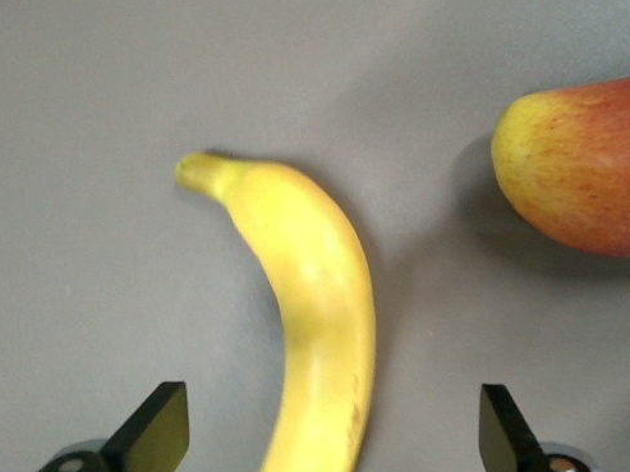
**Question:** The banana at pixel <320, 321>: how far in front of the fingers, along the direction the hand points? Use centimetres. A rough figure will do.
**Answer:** About 2 centimetres

